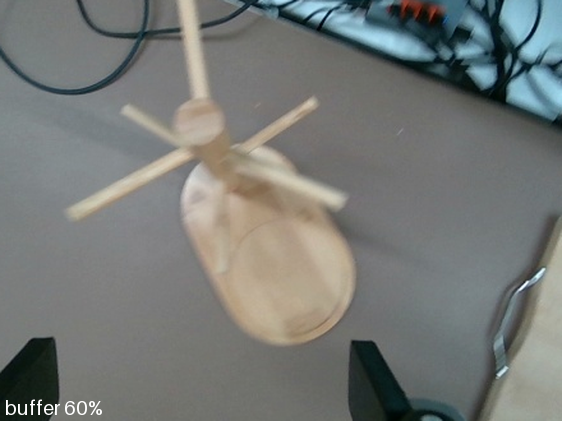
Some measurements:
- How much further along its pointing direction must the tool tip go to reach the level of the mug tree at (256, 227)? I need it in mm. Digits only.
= 354
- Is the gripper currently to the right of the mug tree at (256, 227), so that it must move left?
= No
